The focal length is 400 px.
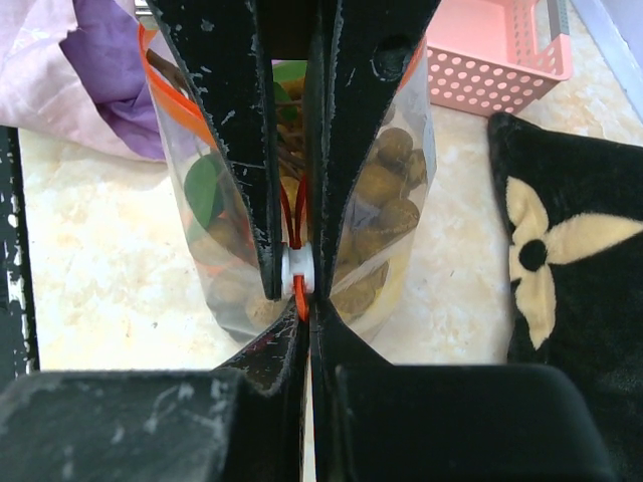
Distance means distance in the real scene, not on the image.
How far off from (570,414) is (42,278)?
1.241 ft

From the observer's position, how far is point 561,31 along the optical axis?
0.405m

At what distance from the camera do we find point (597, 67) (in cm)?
52.4

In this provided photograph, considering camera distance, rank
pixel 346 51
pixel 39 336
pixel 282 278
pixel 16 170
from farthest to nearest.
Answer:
pixel 16 170, pixel 39 336, pixel 282 278, pixel 346 51

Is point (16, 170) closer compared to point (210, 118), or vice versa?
point (210, 118)

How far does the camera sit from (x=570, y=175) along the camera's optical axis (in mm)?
334

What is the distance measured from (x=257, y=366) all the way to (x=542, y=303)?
32.5 centimetres

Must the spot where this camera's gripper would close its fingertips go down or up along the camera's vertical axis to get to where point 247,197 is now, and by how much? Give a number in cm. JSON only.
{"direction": "up", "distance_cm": 3.2}

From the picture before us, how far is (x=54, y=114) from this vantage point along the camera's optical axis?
0.993 feet

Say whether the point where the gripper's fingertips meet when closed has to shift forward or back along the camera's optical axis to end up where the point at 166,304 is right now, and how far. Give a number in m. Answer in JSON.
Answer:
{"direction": "forward", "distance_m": 0.179}

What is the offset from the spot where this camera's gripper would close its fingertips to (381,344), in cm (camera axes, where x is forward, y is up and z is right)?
(20.1, -6.9, 5.7)

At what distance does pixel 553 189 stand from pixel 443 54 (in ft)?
0.534

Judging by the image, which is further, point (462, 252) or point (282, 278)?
point (462, 252)

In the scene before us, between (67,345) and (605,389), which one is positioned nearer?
(605,389)

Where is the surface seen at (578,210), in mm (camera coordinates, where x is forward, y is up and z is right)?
(324, 28, 213)

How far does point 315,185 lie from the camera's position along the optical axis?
0.103 m

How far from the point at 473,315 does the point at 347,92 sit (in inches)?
13.40

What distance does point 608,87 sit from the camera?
0.515 meters

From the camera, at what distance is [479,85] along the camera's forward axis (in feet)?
1.339

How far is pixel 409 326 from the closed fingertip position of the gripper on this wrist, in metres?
0.234

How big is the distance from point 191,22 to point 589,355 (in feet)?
1.078

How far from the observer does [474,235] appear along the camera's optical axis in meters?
0.404

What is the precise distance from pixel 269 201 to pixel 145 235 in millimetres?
280

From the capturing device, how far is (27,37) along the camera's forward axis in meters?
0.295

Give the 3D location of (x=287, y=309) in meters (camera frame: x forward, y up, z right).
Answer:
(0.121, -0.020, -0.010)

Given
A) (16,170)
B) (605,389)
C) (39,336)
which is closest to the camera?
(605,389)

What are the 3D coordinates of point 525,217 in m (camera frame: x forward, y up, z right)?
(0.374, 0.026, 0.195)
